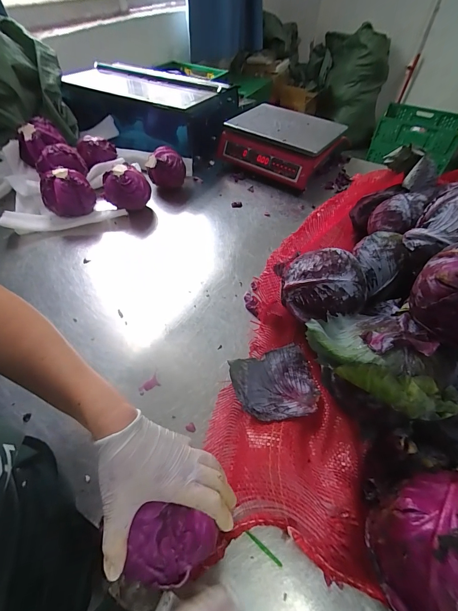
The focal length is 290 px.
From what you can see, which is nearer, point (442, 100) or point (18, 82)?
point (18, 82)

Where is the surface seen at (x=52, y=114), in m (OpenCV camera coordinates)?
(-0.416, -0.450, 0.690)

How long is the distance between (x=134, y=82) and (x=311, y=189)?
0.55 meters

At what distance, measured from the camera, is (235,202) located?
0.72 metres

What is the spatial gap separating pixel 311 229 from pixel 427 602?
0.45 meters

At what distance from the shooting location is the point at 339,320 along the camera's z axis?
0.41 meters

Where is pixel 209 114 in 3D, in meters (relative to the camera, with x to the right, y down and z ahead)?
(-0.051, -0.487, 0.750)

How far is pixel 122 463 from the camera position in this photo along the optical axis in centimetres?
25.1

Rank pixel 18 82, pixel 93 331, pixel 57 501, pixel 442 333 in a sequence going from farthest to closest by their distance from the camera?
1. pixel 18 82
2. pixel 93 331
3. pixel 57 501
4. pixel 442 333

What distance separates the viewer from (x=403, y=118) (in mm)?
1453

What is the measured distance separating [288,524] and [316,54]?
189.4 centimetres

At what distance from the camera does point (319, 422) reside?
0.39 m

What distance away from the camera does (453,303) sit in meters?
0.29

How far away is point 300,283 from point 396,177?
28.2cm

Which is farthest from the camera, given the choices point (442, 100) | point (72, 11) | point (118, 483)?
point (442, 100)

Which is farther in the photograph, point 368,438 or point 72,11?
point 72,11

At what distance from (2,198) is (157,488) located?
72.6cm

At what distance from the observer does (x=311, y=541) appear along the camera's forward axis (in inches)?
12.24

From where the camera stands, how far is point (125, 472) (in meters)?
0.25

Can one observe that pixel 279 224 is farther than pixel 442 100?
No

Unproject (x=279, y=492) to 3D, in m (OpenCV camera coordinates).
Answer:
(0.058, 0.214, 0.335)

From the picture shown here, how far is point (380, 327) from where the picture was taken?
1.180ft

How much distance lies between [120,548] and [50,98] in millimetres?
898
